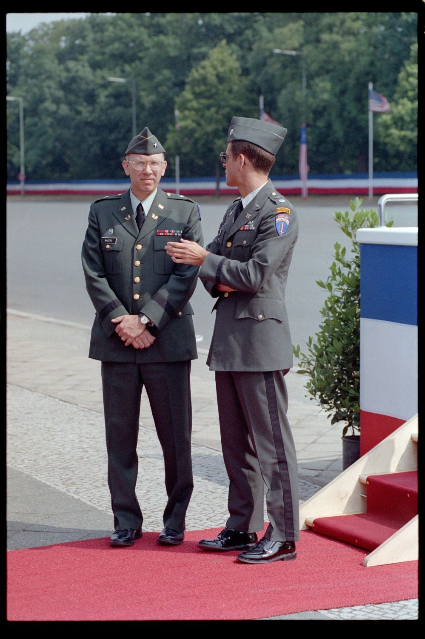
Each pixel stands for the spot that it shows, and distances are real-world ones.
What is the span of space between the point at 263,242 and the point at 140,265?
26.5 inches

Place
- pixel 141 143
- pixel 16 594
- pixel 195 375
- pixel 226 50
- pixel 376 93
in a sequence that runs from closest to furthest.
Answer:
pixel 16 594, pixel 141 143, pixel 195 375, pixel 376 93, pixel 226 50

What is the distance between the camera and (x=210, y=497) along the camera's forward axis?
212 inches

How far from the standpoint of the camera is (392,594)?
366 centimetres

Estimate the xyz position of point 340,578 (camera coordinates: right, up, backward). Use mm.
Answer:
(527, -1068, -3869)

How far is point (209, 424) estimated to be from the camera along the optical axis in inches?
282

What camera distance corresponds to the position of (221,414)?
14.2ft

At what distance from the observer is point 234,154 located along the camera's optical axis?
4156 mm

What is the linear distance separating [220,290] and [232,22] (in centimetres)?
7310

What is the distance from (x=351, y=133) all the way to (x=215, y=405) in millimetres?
53620

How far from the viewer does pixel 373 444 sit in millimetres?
5234

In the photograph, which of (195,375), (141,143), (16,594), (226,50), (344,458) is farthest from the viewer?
(226,50)

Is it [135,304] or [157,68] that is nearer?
[135,304]

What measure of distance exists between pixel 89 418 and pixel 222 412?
10.6 feet

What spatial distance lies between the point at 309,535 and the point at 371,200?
44.3m

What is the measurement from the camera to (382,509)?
4.61 metres

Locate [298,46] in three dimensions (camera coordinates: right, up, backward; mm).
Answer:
(5833, 18405, -63250)

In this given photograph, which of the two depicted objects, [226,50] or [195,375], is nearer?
[195,375]

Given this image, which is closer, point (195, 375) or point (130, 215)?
point (130, 215)

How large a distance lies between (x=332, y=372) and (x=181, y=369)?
4.40 ft

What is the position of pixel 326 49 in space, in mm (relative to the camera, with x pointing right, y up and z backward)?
(7359, 17358, -60219)

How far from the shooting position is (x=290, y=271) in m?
15.8

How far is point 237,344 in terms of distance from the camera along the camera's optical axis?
4.15 metres
